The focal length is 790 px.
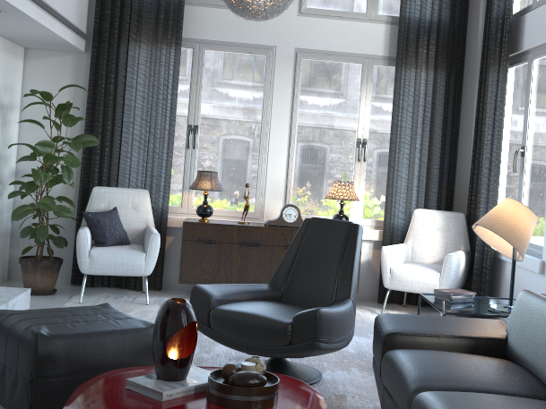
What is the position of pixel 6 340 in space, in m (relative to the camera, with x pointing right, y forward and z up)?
(-1.11, 3.46, -0.57)

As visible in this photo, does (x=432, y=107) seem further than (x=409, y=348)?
Yes

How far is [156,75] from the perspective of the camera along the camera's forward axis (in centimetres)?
644

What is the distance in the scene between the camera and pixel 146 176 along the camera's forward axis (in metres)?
6.46

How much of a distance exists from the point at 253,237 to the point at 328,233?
5.85ft

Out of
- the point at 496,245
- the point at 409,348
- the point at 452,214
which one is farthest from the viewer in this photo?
the point at 452,214

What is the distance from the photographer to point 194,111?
662 cm

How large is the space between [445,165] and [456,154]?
0.15 meters

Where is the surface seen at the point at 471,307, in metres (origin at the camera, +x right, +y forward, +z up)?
(1.08, 4.30, -0.56)

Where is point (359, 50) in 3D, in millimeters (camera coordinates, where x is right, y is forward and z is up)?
(727, 6635, 1304)

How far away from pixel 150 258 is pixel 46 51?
2.00 metres

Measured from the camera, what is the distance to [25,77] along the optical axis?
6566 millimetres

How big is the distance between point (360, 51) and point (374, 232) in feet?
5.04

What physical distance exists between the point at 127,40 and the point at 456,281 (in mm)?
3230

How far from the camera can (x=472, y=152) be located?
264 inches

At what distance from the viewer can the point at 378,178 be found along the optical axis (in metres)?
6.73

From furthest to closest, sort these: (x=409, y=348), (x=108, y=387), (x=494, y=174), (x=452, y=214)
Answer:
(x=452, y=214), (x=494, y=174), (x=409, y=348), (x=108, y=387)

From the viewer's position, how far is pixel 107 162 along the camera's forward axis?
21.3ft

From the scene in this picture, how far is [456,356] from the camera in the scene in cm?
331

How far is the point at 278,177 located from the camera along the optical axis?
21.9 ft

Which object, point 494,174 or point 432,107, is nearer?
point 494,174

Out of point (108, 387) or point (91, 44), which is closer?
point (108, 387)

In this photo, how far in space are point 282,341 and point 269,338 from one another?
0.08m
